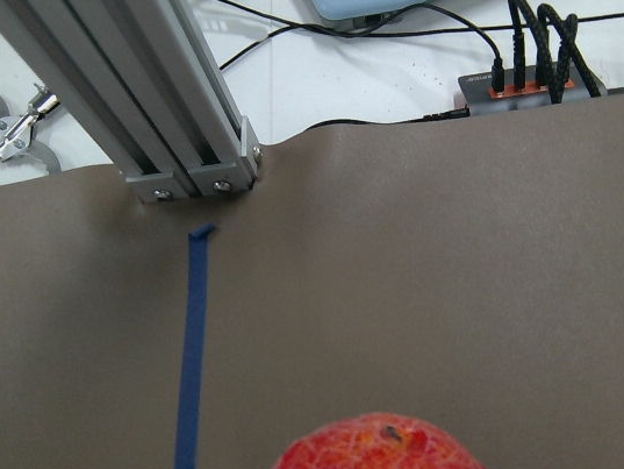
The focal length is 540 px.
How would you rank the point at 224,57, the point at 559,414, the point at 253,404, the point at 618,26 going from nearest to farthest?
1. the point at 559,414
2. the point at 253,404
3. the point at 618,26
4. the point at 224,57

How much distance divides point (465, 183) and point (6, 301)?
250 millimetres

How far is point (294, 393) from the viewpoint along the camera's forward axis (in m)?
0.24

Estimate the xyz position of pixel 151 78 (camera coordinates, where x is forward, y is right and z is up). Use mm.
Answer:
(223, -65, 64)

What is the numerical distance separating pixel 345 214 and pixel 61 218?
162 mm

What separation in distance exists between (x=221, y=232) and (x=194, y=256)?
0.02 m

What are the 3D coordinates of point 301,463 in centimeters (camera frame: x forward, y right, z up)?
(16.9, -0.3, -7.2)

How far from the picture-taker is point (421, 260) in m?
0.26

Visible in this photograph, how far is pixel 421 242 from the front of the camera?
260 mm

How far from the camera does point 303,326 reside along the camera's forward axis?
0.25 m

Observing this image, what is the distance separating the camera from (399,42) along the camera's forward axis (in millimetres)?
469

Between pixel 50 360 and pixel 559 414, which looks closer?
pixel 559 414

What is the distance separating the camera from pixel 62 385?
0.26 meters

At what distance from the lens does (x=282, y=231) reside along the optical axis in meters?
0.28

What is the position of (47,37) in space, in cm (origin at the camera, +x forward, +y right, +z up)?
(20.6, -10.0, 7.4)

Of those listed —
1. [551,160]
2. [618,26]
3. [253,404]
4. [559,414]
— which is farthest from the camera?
[618,26]

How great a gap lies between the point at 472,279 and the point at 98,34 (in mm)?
187

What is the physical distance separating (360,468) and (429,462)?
2.3 cm

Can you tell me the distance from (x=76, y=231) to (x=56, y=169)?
19.8 centimetres

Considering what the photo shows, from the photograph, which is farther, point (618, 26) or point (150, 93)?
point (618, 26)

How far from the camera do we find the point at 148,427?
0.24 meters

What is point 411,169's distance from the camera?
280 millimetres
